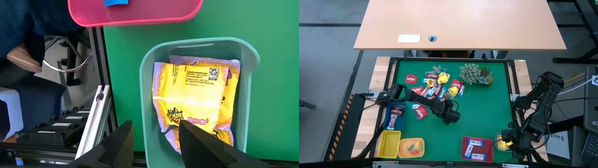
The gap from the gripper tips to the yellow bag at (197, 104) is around 0.096 m.
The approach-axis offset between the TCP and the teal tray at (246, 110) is 0.060 m.
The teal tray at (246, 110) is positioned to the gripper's right.
